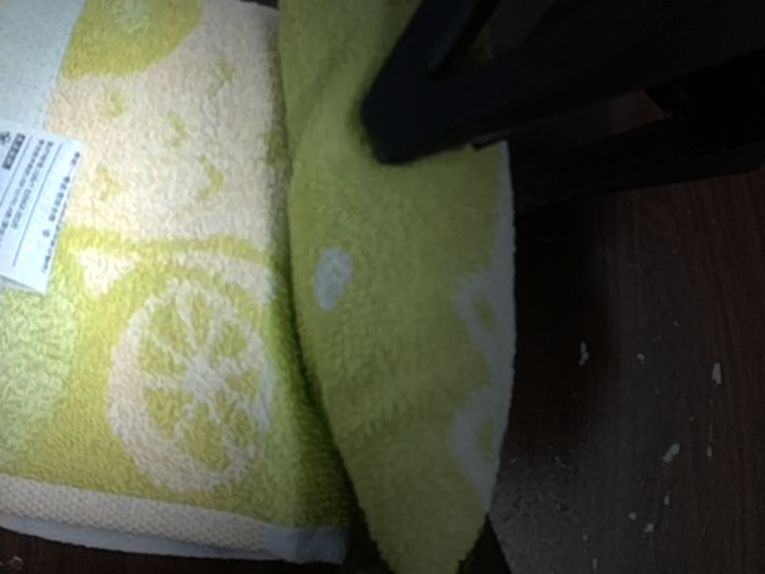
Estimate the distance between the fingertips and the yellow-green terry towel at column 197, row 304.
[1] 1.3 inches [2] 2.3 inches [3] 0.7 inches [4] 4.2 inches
[2] 2.3 inches
